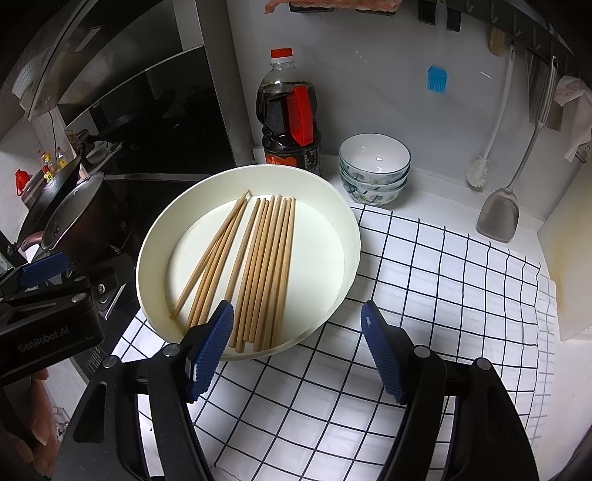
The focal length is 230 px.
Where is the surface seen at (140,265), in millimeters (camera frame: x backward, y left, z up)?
(-248, 208, -17)

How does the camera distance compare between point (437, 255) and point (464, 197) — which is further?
point (464, 197)

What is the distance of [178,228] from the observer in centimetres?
33.4

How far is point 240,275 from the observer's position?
29.6 cm

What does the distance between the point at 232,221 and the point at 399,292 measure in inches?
10.56

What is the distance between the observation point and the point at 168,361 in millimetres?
67

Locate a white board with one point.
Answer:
(570, 266)

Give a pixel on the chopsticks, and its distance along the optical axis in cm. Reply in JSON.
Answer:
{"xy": [258, 266], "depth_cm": 29.6}

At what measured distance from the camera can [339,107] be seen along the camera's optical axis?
34.3 centimetres

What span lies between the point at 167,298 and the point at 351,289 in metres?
0.258

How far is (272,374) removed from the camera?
239mm

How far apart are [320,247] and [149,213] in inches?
15.75

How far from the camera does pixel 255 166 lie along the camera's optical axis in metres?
0.340

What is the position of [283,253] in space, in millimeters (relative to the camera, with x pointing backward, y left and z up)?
(-308, 18, -2)

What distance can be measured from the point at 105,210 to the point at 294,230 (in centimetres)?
33.5

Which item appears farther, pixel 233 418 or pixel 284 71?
pixel 284 71

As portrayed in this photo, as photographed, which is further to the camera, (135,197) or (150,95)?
(135,197)

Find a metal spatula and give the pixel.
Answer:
[499, 214]

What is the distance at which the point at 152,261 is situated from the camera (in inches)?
11.05

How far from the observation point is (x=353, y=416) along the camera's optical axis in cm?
20.3
